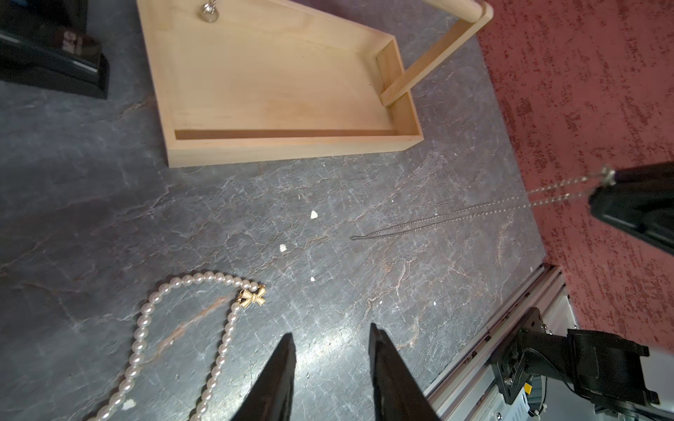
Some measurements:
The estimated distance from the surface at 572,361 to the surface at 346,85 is 47.8 cm.
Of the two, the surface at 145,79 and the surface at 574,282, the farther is the surface at 574,282.
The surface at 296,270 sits 23.6 cm from the camera.
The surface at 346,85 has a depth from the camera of 32.1 cm.
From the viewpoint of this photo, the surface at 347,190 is 29.1 cm away.
